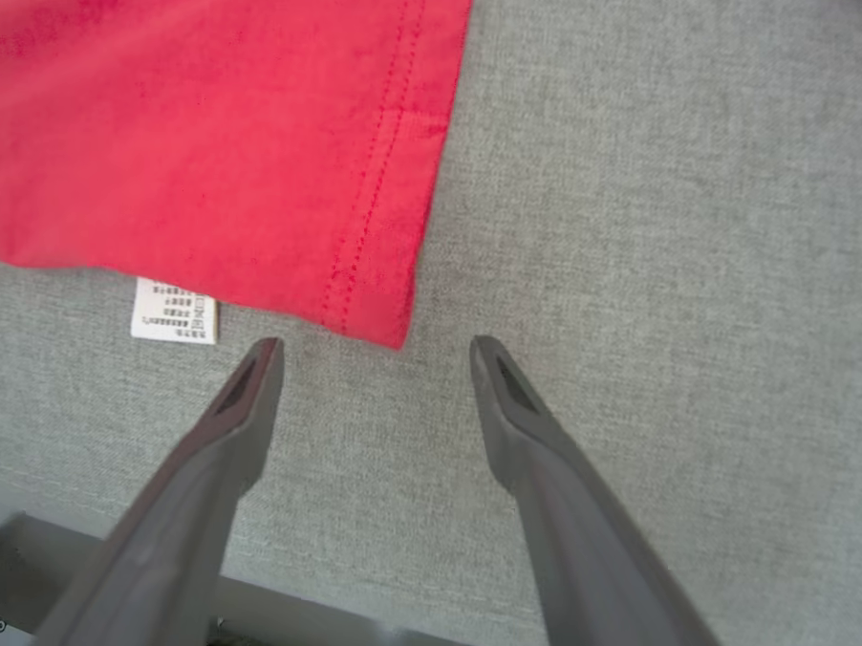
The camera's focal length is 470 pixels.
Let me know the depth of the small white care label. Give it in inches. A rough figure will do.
The small white care label has a depth from the camera of 5 inches.
